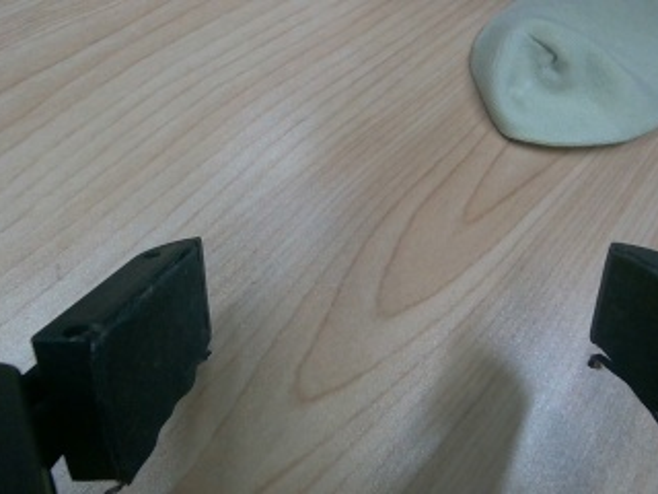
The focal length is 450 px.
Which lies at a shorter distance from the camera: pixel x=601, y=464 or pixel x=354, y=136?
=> pixel x=601, y=464
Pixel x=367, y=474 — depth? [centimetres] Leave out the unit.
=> 9.1
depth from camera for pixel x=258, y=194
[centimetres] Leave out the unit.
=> 12.2
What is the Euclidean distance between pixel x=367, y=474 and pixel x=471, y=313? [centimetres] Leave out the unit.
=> 4.6
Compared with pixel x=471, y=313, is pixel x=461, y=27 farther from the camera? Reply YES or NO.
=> YES
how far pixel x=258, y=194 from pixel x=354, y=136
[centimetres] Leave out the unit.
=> 3.6
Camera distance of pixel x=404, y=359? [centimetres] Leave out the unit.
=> 10.4
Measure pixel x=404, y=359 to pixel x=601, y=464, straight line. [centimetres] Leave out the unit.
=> 5.0
